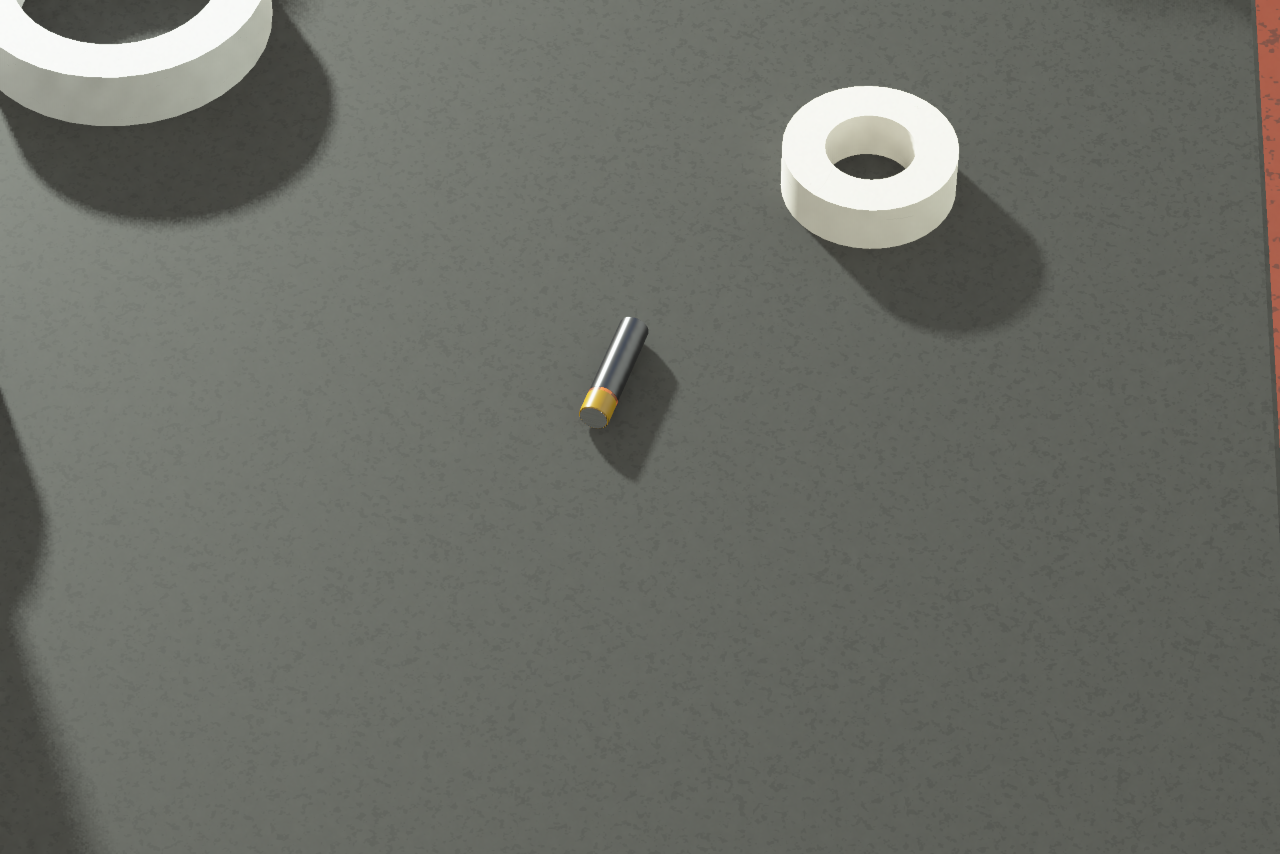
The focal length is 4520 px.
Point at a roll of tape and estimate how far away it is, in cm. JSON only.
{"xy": [866, 201], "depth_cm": 156.4}
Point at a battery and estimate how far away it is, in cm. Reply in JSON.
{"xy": [613, 372], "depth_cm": 152.2}
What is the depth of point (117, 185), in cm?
159.4
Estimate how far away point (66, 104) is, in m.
1.61
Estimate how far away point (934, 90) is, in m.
1.63
